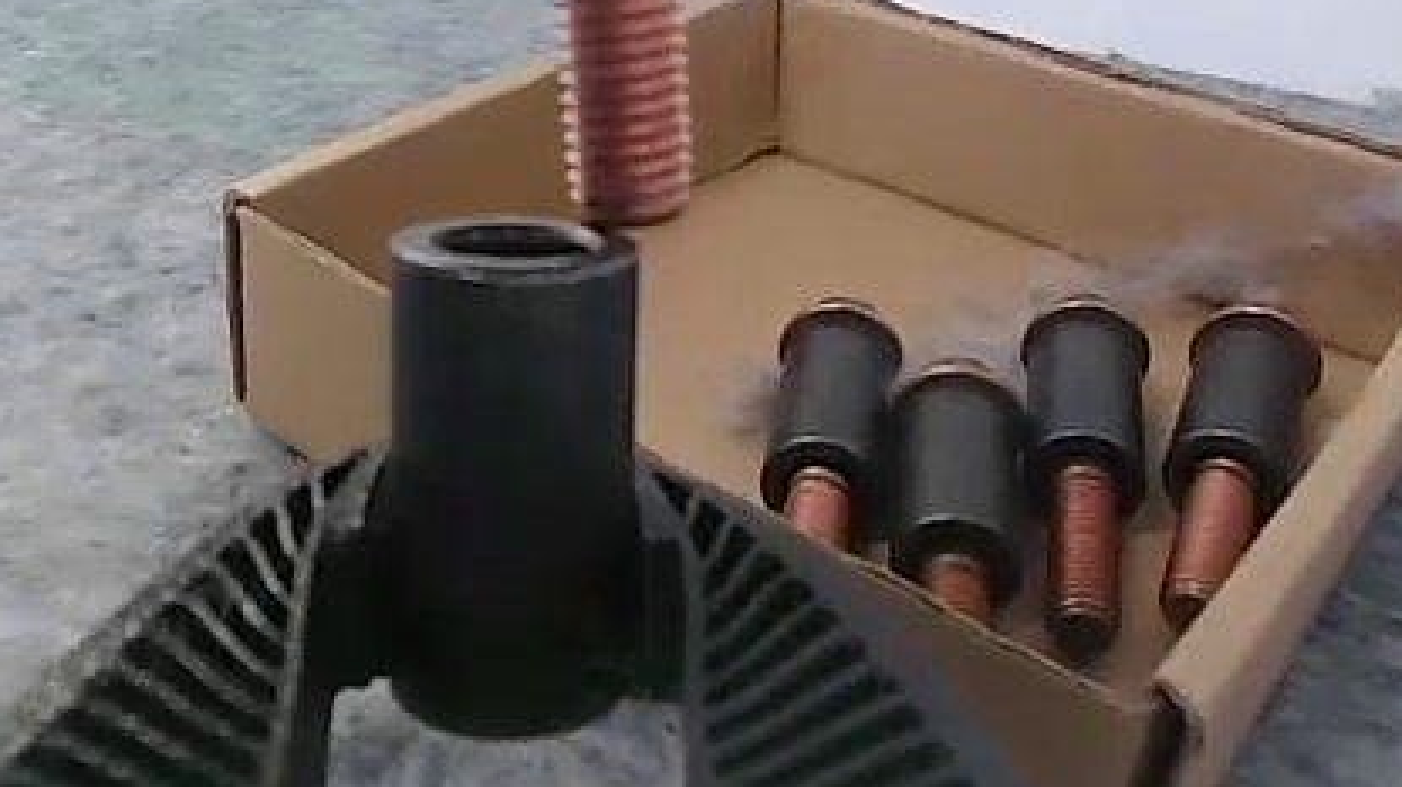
(1) i wonder if the smooth black cylindrical sleeve is wider than 2 inches
Solution: nope
